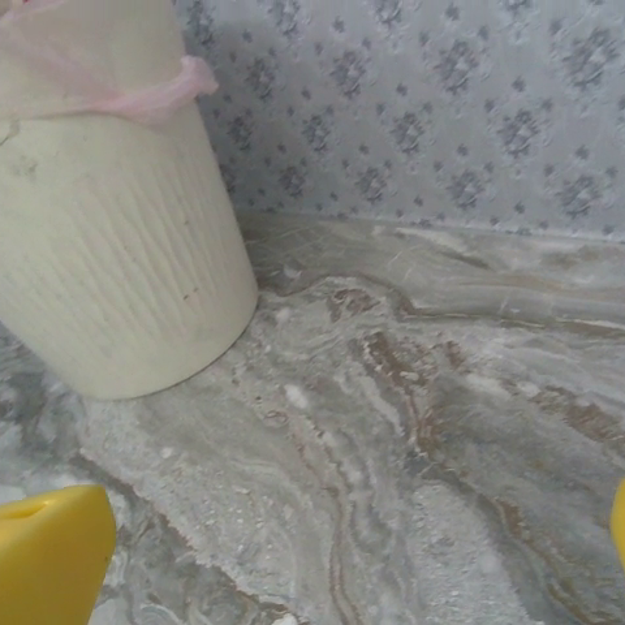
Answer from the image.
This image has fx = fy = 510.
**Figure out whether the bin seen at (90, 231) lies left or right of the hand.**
Left, as far as I can tell.

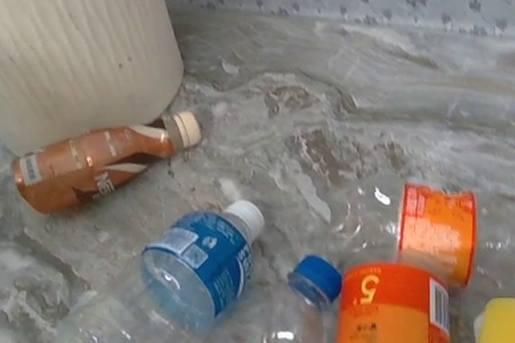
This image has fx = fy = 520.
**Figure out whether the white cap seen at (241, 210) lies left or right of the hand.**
Right, as far as I can tell.

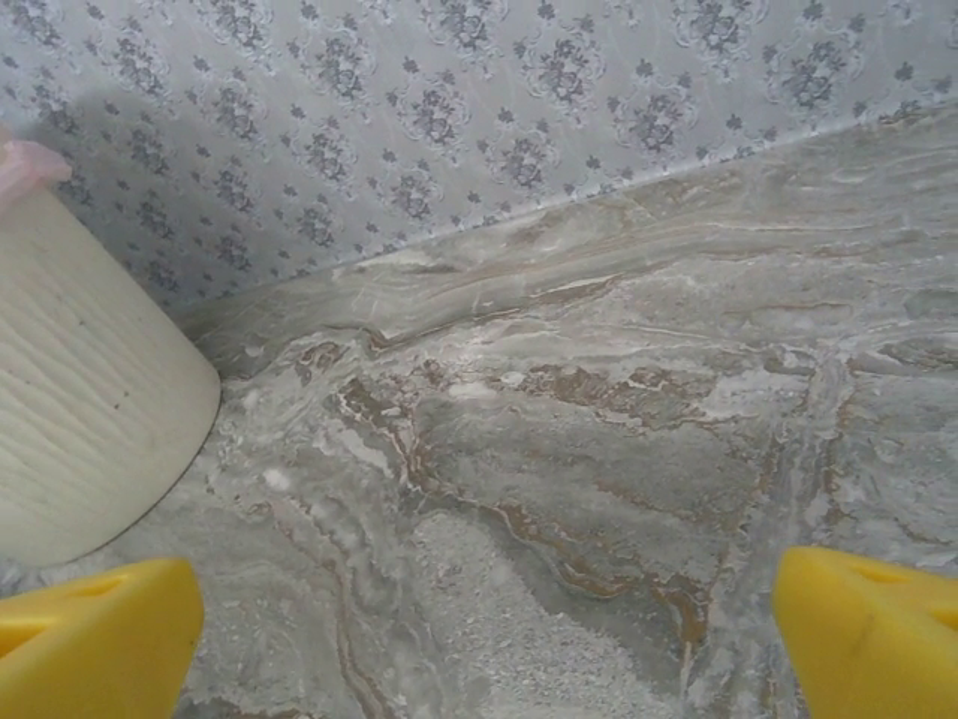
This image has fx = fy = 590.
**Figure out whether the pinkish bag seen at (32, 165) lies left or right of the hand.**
Left, as far as I can tell.

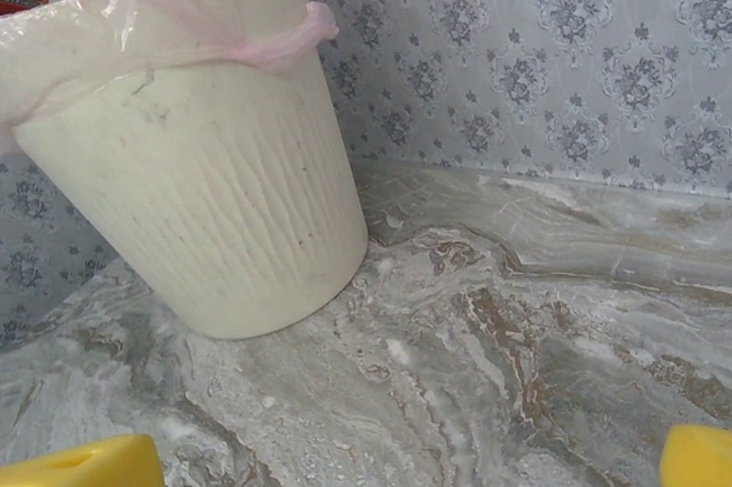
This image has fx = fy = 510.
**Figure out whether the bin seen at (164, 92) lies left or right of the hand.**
Left, as far as I can tell.

